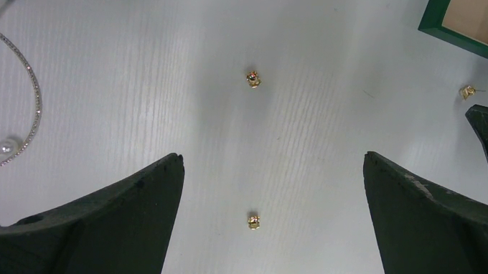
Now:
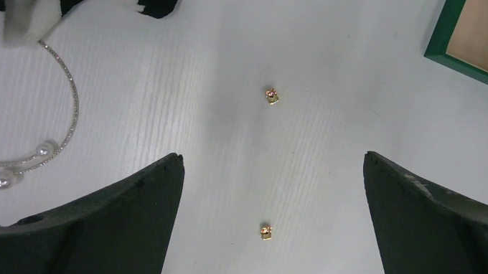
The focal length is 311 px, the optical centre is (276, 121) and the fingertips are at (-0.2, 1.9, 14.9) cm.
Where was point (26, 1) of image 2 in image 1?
out of view
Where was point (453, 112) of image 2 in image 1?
[450, 89]
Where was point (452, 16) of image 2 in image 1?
out of view
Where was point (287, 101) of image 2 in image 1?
[270, 83]
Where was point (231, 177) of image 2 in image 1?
[214, 166]
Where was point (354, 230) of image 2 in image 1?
[346, 216]
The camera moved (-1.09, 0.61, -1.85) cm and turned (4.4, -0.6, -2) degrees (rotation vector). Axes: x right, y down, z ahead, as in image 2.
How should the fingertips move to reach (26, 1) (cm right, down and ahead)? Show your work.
Same point in image 1: out of view, so can't triangulate
Depth ≈ 21.1 cm
Right of the camera ≈ -17.1 cm
Down from the camera ≈ -8.3 cm
From the fingertips = (right, down, depth) − fingertips = (-17.1, -8.3, 21.1) − (-0.2, 1.9, 14.9) = (-16.9, -10.2, 6.2) cm
If I closed now, would that point be between the fingertips? no
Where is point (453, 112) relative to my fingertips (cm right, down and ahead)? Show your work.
Same point in image 1: (450, 89)
Lens distortion: small
Corrected for the turn = (450, 89) rotated by (-4.4, 0.6, 2) degrees = (454, 119)
Parallax in y = 119 − 112 = 7 px, too small to triangulate
Depth ≈ 28.9 cm
Right of the camera ≈ 16.7 cm
Down from the camera ≈ -0.9 cm
From the fingertips = (right, down, depth) − fingertips = (16.7, -0.9, 28.9) − (-0.2, 1.9, 14.9) = (16.9, -2.8, 14.0) cm
If I closed now, would that point be between the fingertips? no
